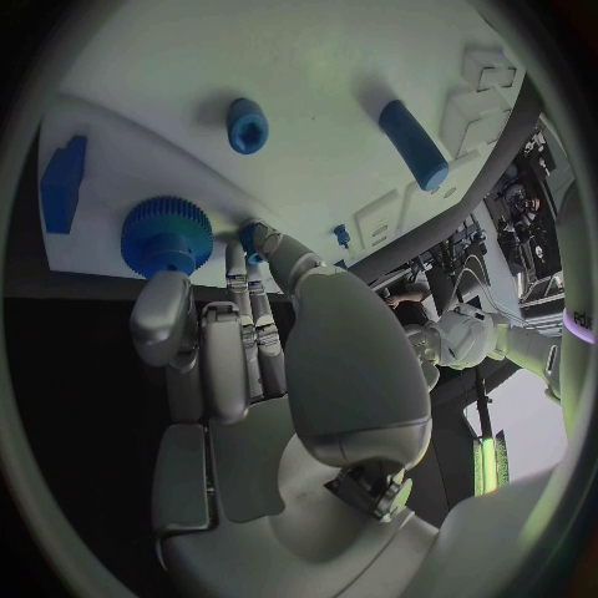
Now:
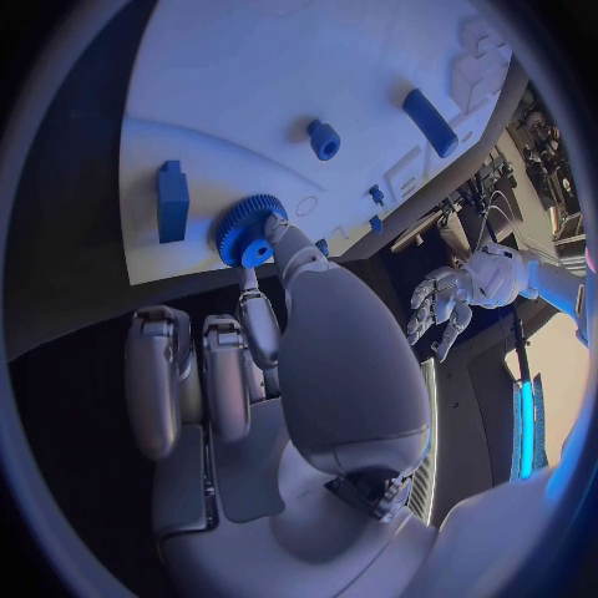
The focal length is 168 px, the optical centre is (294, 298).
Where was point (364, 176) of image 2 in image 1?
[326, 207]
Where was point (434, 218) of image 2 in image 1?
[402, 275]
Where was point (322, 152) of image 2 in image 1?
[236, 137]
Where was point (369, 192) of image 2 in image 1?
[334, 231]
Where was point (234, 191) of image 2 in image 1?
[148, 187]
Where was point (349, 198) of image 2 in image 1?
[307, 232]
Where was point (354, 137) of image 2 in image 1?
[310, 145]
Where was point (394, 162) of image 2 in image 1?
[365, 201]
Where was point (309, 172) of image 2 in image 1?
[243, 180]
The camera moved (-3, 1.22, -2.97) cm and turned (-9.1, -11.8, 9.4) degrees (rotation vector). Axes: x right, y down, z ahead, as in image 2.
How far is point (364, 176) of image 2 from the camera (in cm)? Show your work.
Match in image 1: (326, 207)
Lens distortion: too large to triangulate
Depth ≈ 14.8 cm
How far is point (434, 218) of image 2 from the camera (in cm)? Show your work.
Match in image 1: (402, 275)
Lens distortion: too large to triangulate
Depth ≈ 114.0 cm
